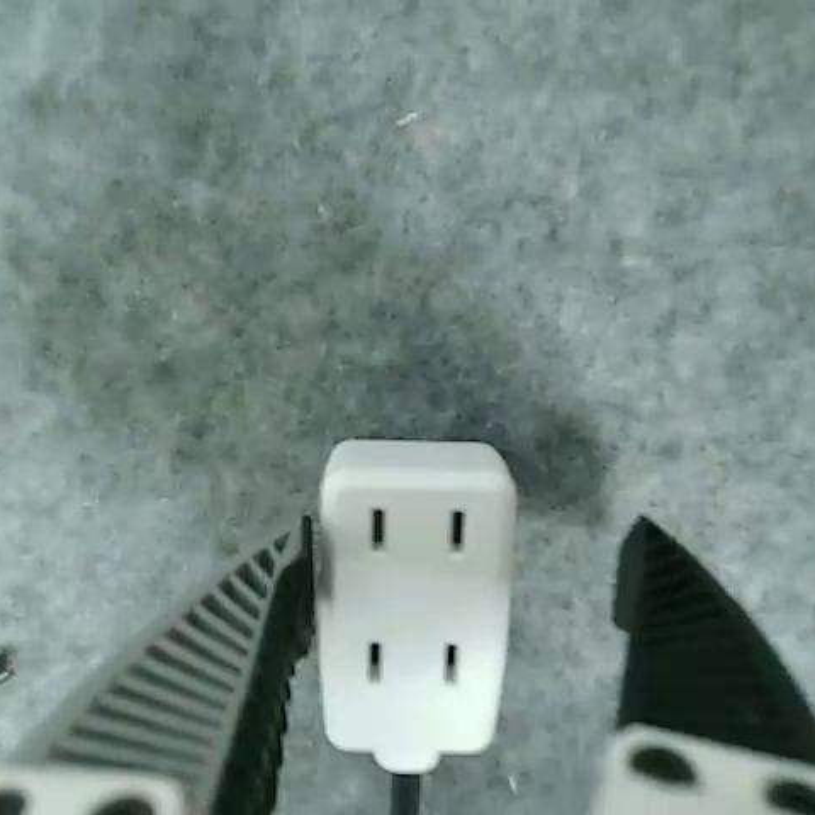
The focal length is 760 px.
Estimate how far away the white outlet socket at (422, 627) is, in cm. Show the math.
Physical size ~ 3.0 cm
Edges: (316, 625), (508, 630)
Apparent size = sqrt((508 - 316)**2 + (630 - 625)**2) = 192 px
Distance from the camera = focal length * physical size / apparent size = 760 * 3.0 / 192 = 11.9 cm
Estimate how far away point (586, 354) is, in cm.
12.7
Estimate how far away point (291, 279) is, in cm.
13.0
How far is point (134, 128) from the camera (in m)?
0.128
